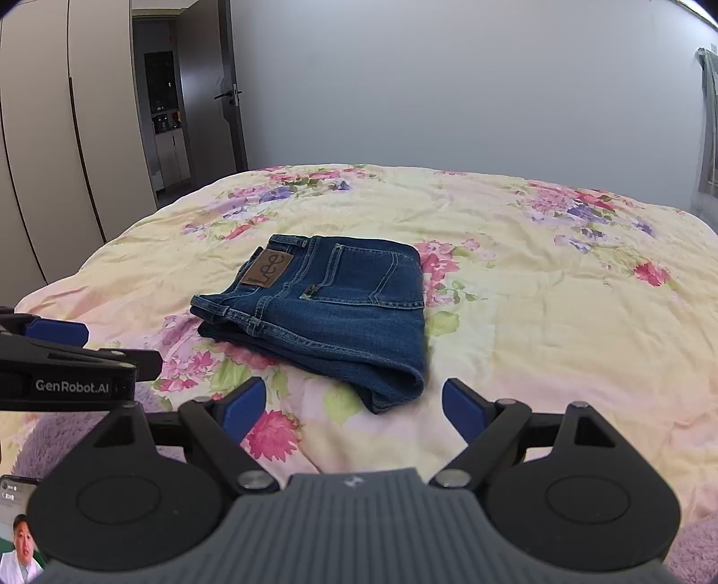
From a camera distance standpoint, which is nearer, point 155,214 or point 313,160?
point 155,214

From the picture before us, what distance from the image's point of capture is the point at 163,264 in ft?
1.787

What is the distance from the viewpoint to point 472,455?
65 millimetres

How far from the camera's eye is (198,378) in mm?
333

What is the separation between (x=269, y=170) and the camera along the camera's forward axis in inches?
46.35

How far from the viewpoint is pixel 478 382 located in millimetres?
310

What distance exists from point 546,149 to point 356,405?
1958 mm

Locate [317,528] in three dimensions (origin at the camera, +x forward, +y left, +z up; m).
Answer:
(0.044, 0.006, -0.036)

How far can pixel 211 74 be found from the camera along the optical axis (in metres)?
1.867

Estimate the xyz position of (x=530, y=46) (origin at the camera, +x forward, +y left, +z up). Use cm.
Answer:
(129.4, -98.6, 144.3)

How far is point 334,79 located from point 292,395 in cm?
218.8

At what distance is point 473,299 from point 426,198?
0.405 metres

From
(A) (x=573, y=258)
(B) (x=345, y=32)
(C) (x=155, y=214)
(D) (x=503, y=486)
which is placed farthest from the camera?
(B) (x=345, y=32)

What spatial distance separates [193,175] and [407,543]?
10.099 feet

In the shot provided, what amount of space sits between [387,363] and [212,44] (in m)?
2.587

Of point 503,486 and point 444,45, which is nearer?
point 503,486

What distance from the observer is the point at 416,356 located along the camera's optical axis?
319 millimetres

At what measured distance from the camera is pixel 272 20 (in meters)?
1.730

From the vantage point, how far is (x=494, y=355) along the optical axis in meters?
0.339

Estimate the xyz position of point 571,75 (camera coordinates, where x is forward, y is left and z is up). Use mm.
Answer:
(1282, -1222, 1281)

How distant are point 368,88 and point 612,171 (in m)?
1.595

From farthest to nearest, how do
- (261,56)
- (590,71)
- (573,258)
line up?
(261,56), (590,71), (573,258)

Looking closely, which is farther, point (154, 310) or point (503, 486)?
point (154, 310)
